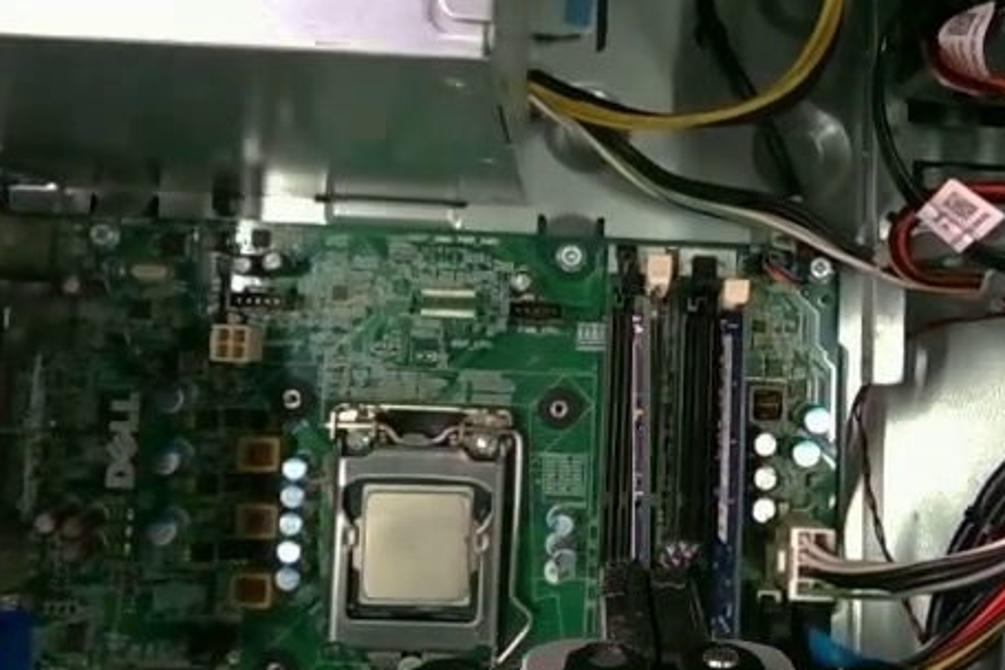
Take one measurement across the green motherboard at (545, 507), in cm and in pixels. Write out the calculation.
Actual size ≈ 22.8 cm
Endpoints: (17, 495), (834, 515)
Size in the image = sqrt((834 - 17)^2 + (515 - 495)^2) = 817 px
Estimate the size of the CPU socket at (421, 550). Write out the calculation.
Actual size ≈ 6.6 cm
Endpoints: (418, 651), (427, 409)
Size in the image = sqrt((427 - 418)^2 + (651 - 409)^2) = 242 px
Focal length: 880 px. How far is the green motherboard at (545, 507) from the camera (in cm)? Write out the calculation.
Depth = focal length * actual size / size in the image = 880 * 22.8 / 817 = 24.6 cm
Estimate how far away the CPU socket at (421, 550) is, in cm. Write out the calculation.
Depth = focal length * actual size / size in the image = 880 * 6.6 / 242 = 24.0 cm
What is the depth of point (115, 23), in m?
0.110
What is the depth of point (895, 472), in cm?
26.7
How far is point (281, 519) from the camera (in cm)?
23.8
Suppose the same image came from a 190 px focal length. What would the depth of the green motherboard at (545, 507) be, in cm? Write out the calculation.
Depth = focal length * actual size / size in the image = 190 * 22.8 / 817 = 5.3 cm
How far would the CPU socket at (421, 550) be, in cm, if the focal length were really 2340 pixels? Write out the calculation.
Depth = focal length * actual size / size in the image = 2340 * 6.6 / 242 = 63.8 cm
